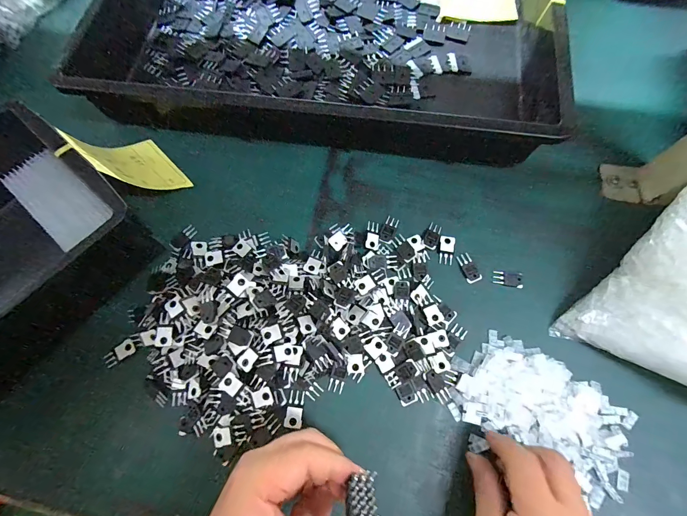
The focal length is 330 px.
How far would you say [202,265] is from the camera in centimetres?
33.5

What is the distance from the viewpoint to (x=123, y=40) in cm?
46.4

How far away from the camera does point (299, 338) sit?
0.309m

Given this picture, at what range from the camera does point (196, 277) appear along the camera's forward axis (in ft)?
1.058

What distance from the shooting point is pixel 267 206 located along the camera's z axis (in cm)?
38.0

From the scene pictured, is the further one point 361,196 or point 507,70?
point 507,70

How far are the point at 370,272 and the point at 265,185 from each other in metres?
0.166

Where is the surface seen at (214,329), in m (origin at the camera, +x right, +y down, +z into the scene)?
(-0.116, 0.064, 0.297)

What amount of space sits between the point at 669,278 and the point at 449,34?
1.301ft

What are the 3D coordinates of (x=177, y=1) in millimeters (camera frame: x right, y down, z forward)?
(-251, -386, 497)

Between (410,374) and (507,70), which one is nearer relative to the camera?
(410,374)

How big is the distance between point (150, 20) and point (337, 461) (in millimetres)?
643

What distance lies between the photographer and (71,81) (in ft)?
1.227

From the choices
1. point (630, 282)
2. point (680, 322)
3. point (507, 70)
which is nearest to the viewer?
point (680, 322)

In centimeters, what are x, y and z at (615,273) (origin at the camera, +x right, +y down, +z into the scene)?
(25.6, 1.5, 31.0)

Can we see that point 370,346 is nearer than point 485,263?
Yes

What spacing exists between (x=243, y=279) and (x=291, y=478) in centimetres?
16.4

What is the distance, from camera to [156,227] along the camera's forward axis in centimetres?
36.5

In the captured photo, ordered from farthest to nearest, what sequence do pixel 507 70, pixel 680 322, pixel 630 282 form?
pixel 507 70, pixel 630 282, pixel 680 322

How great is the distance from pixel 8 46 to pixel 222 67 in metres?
0.349

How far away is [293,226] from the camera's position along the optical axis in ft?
1.210

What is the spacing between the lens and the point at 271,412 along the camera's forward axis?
302mm

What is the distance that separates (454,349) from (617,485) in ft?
0.557
